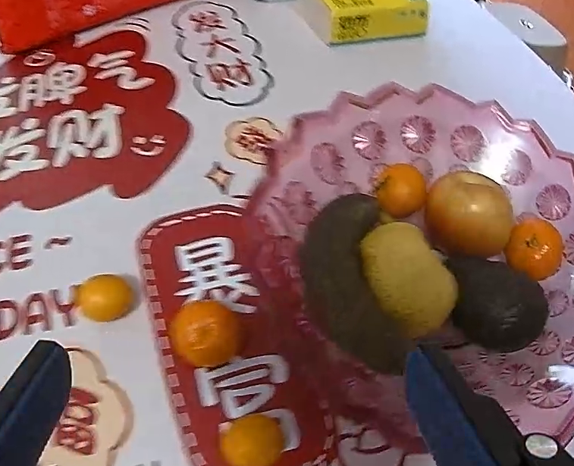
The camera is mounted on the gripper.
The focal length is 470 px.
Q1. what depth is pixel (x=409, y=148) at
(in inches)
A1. 13.9 inches

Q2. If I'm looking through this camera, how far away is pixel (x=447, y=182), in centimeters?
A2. 30.3 centimeters

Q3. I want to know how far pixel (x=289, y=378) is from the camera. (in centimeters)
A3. 28.2 centimeters

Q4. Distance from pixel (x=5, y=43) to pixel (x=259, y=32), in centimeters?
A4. 30.7 centimeters

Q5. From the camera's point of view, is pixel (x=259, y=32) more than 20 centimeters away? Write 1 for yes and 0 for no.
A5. 1

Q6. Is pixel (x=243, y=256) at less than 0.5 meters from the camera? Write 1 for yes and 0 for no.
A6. 1

